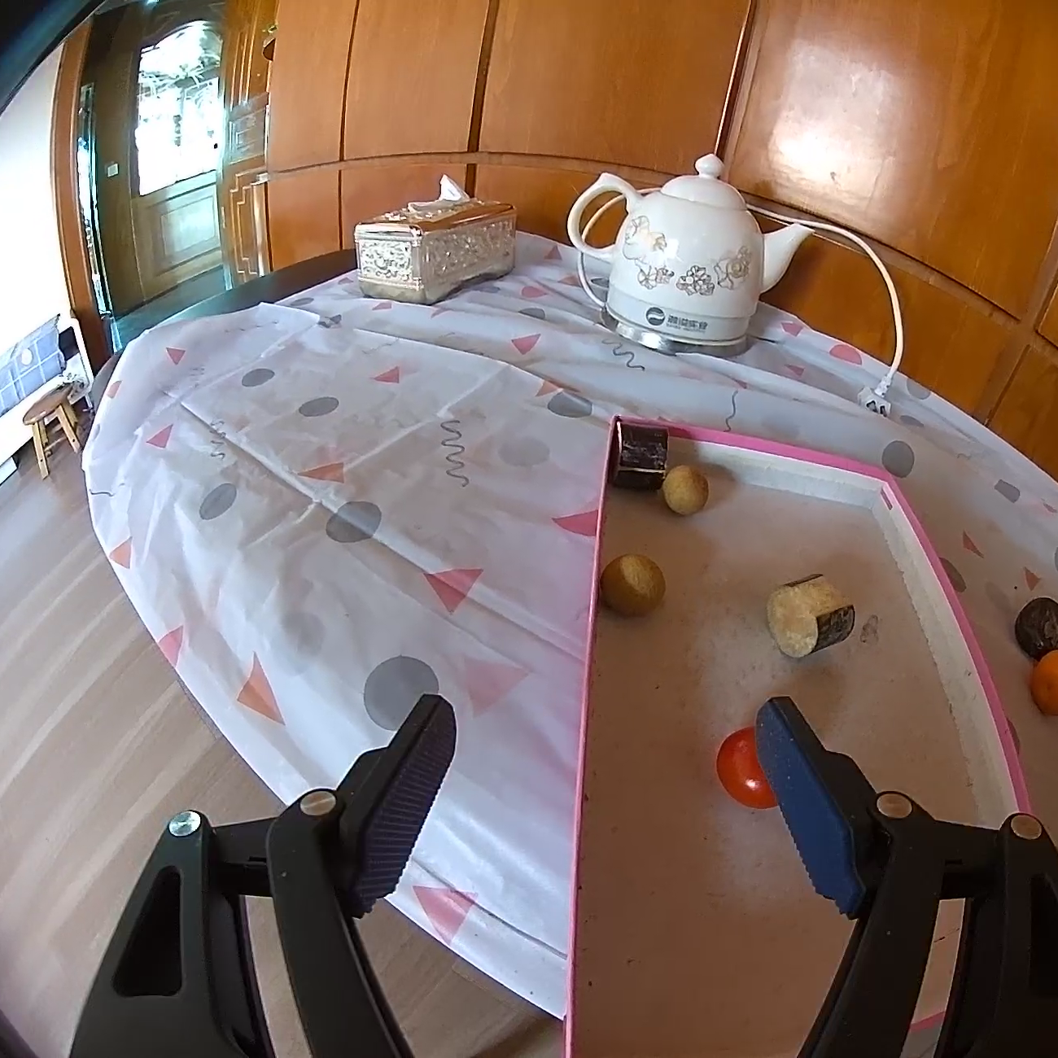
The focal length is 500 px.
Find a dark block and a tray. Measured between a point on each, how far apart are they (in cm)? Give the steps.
Dark block: at (641, 456), depth ≈ 24.8 cm
Tray: at (907, 597), depth ≈ 24.7 cm
Difference across the image ≈ 17.0 cm
Depth difference = 24.8 - 24.7 = 0.1 cm
Distance = √(difference across the image² + depth difference²) = √(17.0² + 0.1²) = 17.0 cm
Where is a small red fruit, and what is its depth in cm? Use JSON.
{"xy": [741, 770], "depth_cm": 15.3}
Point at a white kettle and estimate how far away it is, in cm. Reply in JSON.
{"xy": [678, 261], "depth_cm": 36.9}
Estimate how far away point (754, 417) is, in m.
0.351
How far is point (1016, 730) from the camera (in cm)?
19.9
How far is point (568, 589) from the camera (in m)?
0.221
